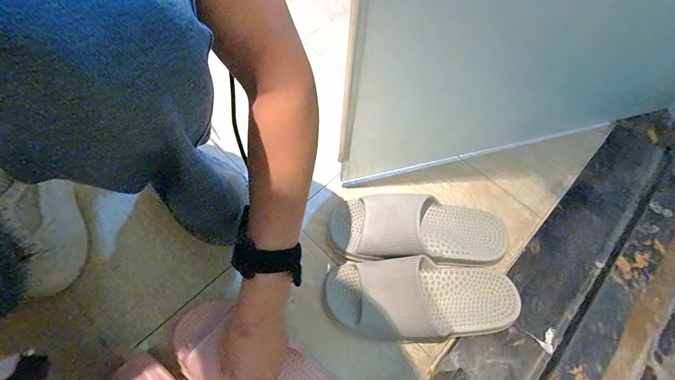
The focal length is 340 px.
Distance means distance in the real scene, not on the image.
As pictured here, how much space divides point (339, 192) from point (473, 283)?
0.808 ft

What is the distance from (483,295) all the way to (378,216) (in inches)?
7.08

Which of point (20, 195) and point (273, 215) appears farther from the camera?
point (20, 195)

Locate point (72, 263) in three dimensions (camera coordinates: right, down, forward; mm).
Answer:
(-375, 103, 484)

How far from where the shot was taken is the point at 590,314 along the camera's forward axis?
471mm

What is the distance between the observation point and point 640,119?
2.136 feet

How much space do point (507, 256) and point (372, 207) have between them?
0.750ft

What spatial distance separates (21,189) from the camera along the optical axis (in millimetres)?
439

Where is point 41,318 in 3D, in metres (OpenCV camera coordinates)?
(-0.370, 0.160, 0.427)

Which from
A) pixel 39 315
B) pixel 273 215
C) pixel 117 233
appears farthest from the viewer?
pixel 117 233

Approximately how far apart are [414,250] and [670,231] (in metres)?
0.419

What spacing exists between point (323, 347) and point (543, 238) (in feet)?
1.269

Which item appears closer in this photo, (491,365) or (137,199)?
(491,365)

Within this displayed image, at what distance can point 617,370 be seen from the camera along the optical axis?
0.457 m

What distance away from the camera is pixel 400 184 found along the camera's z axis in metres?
0.588

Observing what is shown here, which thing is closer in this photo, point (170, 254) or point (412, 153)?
point (170, 254)

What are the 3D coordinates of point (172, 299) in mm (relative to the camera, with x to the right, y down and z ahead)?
(-241, 160, 500)

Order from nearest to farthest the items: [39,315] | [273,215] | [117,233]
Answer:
1. [273,215]
2. [39,315]
3. [117,233]

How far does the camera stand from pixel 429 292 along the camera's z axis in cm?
47.6

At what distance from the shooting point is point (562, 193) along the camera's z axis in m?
0.588

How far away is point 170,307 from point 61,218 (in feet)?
0.649

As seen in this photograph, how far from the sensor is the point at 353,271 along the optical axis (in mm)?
489

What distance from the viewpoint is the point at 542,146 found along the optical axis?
0.662 meters
